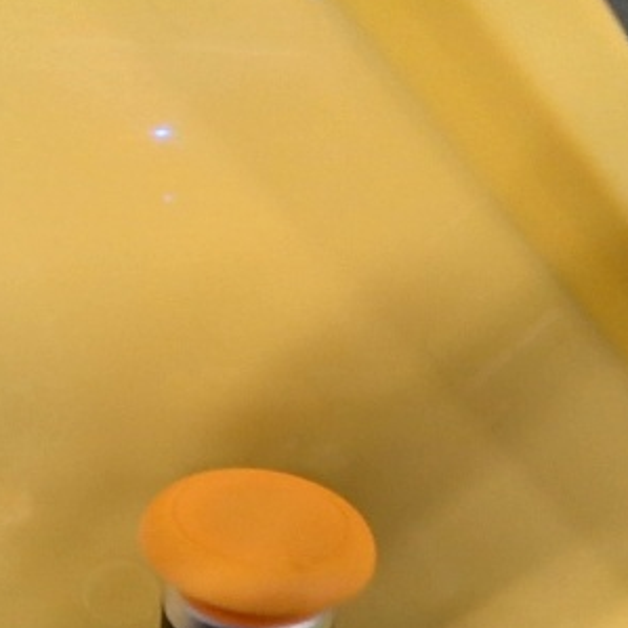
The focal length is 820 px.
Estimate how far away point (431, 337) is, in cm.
16.0
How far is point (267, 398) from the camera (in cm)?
16.2
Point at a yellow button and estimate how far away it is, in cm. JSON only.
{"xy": [259, 547], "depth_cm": 13.2}
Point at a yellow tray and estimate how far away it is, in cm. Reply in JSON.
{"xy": [1, 223], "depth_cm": 14.5}
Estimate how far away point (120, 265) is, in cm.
15.0
